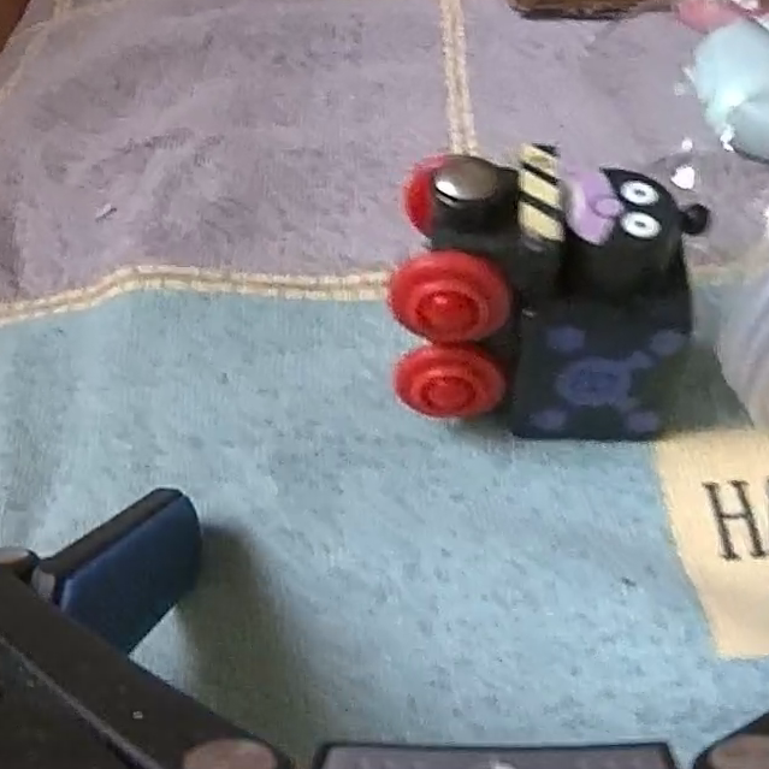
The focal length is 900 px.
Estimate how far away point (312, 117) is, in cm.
24.0
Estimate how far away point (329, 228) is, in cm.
20.8
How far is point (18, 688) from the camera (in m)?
0.073
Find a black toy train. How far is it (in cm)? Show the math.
Location: (546, 296)
Opposite edges: (398, 269), (691, 316)
Span in pixels = √((691 - 398)² + (316 - 269)²) = 297 px
Real span ≈ 4.8 cm
Distance = focal length × real span / span in pixels = 900 × 4.8 / 297 = 14.5 cm
